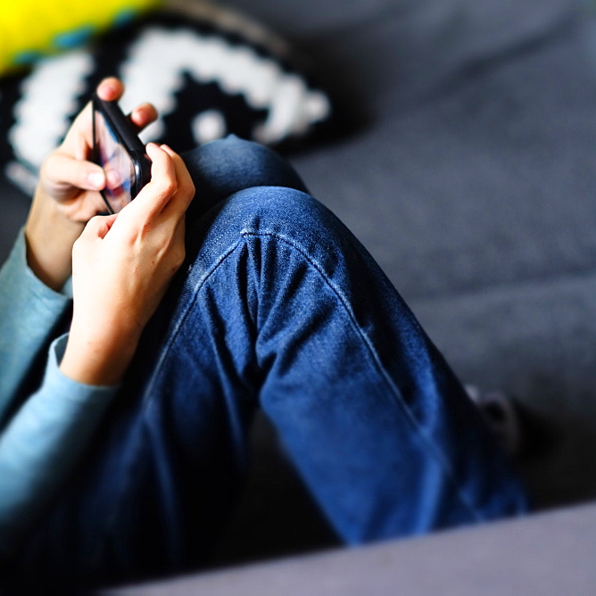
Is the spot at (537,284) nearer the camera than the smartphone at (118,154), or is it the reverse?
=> smartphone at (118,154)
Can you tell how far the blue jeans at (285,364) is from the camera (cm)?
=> 103.8
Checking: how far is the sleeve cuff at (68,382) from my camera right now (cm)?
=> 104.8
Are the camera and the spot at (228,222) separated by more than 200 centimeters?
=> no
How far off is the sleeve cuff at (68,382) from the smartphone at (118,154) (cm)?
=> 25.6
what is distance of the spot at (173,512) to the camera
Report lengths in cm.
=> 123.1
